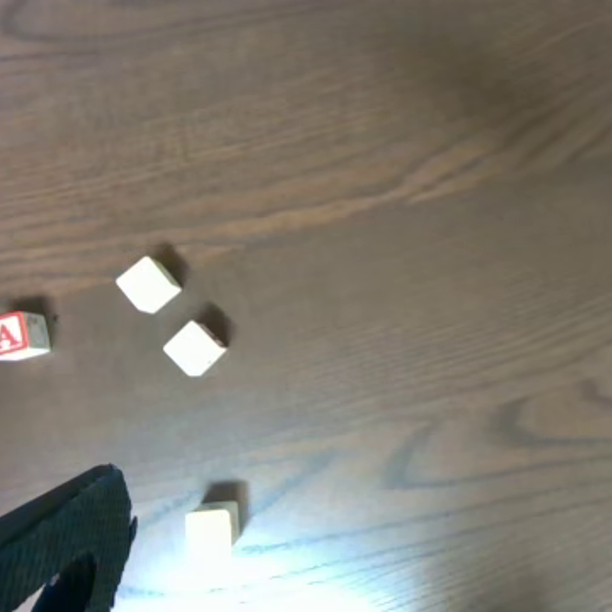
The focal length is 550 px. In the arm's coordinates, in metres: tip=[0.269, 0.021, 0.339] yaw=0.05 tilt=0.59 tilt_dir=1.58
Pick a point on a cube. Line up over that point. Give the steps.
Cube: pixel (14, 332)
Going straight down, the gripper lands at: (378, 418)
Offset right in the picture: about -0.274 m
Offset up in the picture: about 0.062 m
Picture right, in the arm's axes = (cos(yaw), sin(yaw)) = (cos(0.05), sin(0.05)) = (0.999, 0.050)
Picture up, in the arm's axes = (-sin(yaw), cos(yaw)) = (-0.050, 0.999)
Move = offset right * picture right + offset up * picture up = -0.274 * (0.999, 0.050) + 0.062 * (-0.050, 0.999) = (-0.277, 0.048) m
Goal = tip + move = (0.269, 0.021) + (-0.277, 0.048) = (-0.008, 0.069) m
Distance to move = sqrt((-0.277)^2 + 0.048^2) = 0.281 m
Lined up to begin with (within 0.02 m)? 0.281 >= 0.02, so no
